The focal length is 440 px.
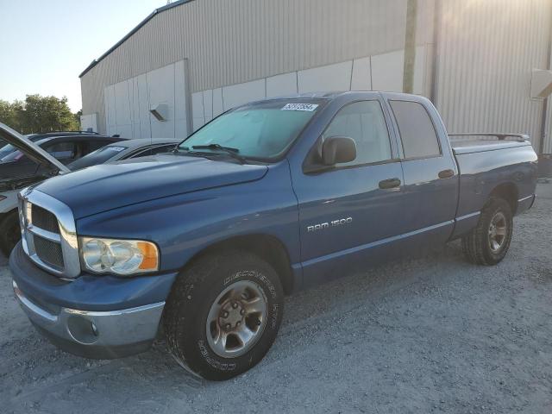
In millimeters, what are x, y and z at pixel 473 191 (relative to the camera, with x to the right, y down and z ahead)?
(2004, -153, 4445)

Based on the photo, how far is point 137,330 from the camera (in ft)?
7.75

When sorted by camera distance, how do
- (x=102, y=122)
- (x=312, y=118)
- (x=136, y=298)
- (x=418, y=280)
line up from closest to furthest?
(x=136, y=298)
(x=312, y=118)
(x=418, y=280)
(x=102, y=122)

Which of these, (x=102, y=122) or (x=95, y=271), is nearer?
(x=95, y=271)

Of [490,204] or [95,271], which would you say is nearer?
[95,271]

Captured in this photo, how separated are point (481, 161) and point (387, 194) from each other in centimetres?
168

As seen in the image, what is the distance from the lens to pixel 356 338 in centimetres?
332

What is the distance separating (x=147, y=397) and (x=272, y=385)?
2.50 feet

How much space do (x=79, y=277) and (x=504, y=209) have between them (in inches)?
178

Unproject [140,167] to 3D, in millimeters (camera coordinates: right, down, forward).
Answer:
(-936, -270, 3012)

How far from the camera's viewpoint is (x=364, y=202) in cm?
332

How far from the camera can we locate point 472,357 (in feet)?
9.95

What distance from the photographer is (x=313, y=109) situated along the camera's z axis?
339 cm

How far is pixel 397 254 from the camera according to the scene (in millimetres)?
3734

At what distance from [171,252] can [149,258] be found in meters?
0.12

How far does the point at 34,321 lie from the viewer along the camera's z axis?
255cm

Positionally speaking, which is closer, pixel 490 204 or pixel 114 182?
pixel 114 182

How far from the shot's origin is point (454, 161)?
13.9 feet

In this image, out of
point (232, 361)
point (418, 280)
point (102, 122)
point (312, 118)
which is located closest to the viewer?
point (232, 361)

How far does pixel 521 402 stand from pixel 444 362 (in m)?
0.51

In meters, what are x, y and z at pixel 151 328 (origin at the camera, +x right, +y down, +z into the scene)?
(-0.68, 0.67, 2.40)

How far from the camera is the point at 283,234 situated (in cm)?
287

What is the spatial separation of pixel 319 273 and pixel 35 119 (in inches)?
2806
